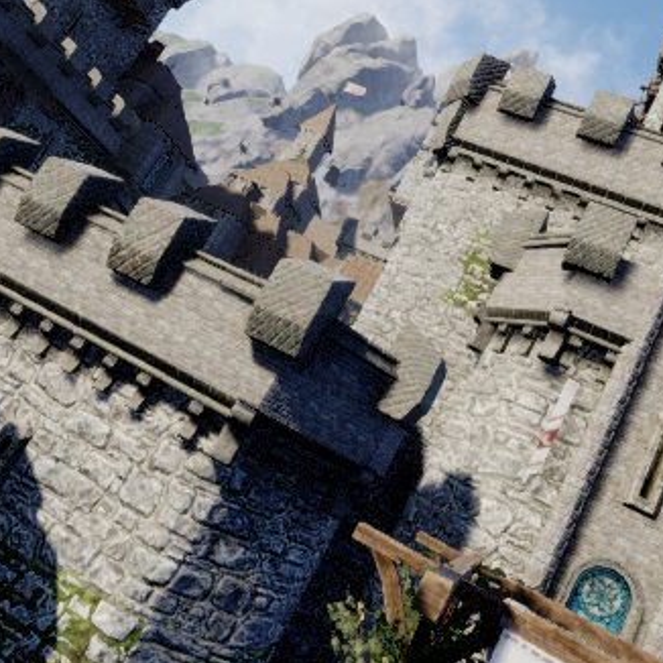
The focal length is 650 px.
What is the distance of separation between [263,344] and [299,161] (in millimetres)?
67879

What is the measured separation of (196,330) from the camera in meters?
14.8

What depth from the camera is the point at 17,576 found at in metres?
14.6

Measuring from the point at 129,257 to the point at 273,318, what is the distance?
4.01 m

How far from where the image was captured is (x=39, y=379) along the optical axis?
15988 mm

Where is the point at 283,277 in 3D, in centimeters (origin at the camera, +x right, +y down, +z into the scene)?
(-97, -116, 1397)

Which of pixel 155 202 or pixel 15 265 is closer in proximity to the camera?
pixel 155 202

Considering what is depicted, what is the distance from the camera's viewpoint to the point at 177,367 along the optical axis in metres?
14.6

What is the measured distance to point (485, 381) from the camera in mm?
18776

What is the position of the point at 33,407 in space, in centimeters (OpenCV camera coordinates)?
(-685, 175, 1579)

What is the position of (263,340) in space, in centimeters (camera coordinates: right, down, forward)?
(-138, 18, 1389)

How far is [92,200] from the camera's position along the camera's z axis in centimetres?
1670

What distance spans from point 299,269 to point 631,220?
9.22 meters

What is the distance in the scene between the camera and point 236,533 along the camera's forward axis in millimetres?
14502

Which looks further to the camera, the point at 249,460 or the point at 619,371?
the point at 619,371

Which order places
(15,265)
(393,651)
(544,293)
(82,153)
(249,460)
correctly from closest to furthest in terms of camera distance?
1. (393,651)
2. (249,460)
3. (15,265)
4. (544,293)
5. (82,153)

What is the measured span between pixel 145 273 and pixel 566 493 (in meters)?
11.3

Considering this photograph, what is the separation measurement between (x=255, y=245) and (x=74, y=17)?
24839 mm

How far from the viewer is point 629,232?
16.6 m

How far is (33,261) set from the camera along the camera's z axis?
54.0 ft

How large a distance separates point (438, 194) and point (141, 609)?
16.2 meters

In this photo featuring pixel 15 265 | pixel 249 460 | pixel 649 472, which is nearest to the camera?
pixel 249 460

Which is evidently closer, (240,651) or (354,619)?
(354,619)
